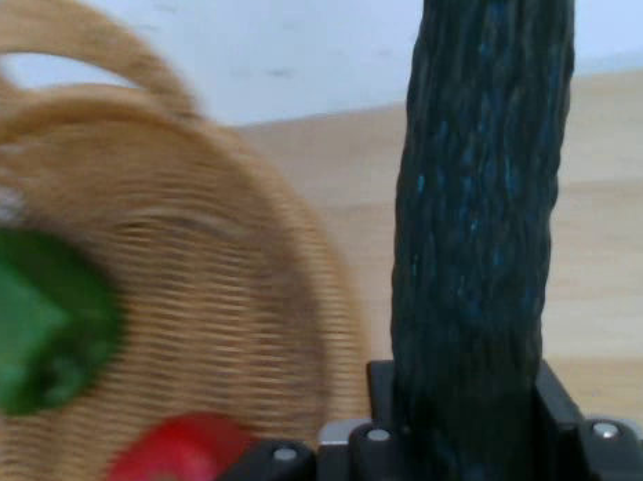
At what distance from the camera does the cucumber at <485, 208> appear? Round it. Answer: 14 cm or so.
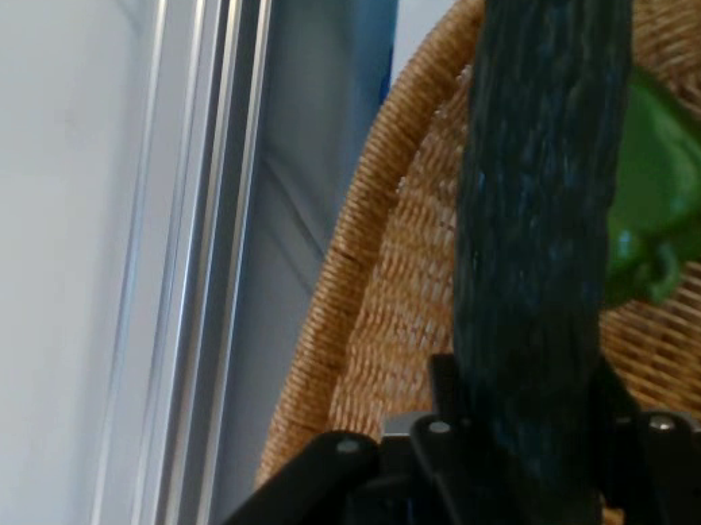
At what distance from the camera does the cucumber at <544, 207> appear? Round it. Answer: 14 cm or so.
